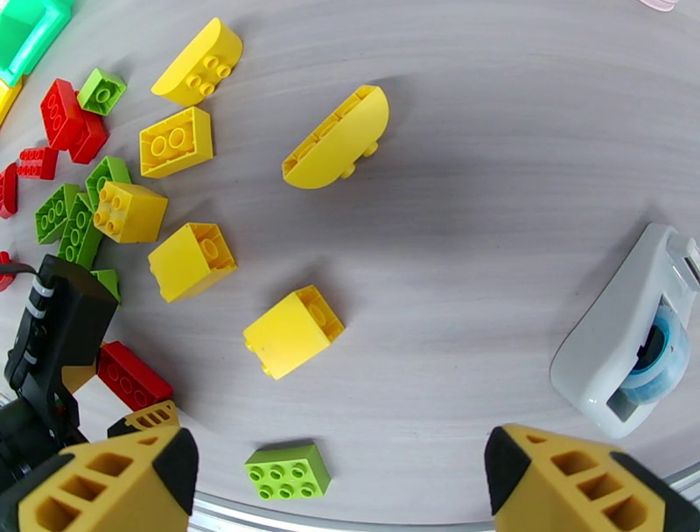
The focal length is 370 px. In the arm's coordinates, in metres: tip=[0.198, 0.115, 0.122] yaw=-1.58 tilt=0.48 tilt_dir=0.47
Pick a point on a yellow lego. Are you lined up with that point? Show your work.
Yellow lego: at (293, 331)
Going straight down, the gripper lands at: (401, 346)
Error right in the image ≈ -0.050 m
Error up in the image ≈ 0.014 m
Image right, in the arm's axes = (cos(yaw), sin(yaw)) = (cos(-1.58), sin(-1.58)) = (-0.009, -1.000)
Image up, in the arm's axes = (-sin(yaw), cos(yaw)) = (1.000, -0.009)
Move = error right · image right + error up · image up = -0.050 · (-0.009, -1.000) + 0.014 · (1.000, -0.009) = (0.014, 0.050) m
Target = tip + move = (0.198, 0.115) + (0.014, 0.050) = (0.212, 0.165) m
Distance to move = √(0.014² + 0.050²) = 0.052 m
Lined up (within 0.02 m)? 0.052 ≥ 0.02, so no
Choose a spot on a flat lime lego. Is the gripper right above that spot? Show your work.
Flat lime lego: at (287, 470)
Going straight down, the gripper lands at: (401, 346)
Error right in the image ≈ -0.065 m
Error up in the image ≈ -0.081 m
Image right, in the arm's axes = (cos(yaw), sin(yaw)) = (cos(-1.58), sin(-1.58)) = (-0.009, -1.000)
Image up, in the arm's axes = (-sin(yaw), cos(yaw)) = (1.000, -0.009)
Move = error right · image right + error up · image up = -0.065 · (-0.009, -1.000) + (-0.081) · (1.000, -0.009) = (-0.080, 0.066) m
Target = tip + move = (0.198, 0.115) + (-0.080, 0.066) = (0.118, 0.181) m
Distance to move = √((-0.080)² + 0.066²) = 0.104 m
Lined up (within 0.02 m)? 0.104 ≥ 0.02, so no
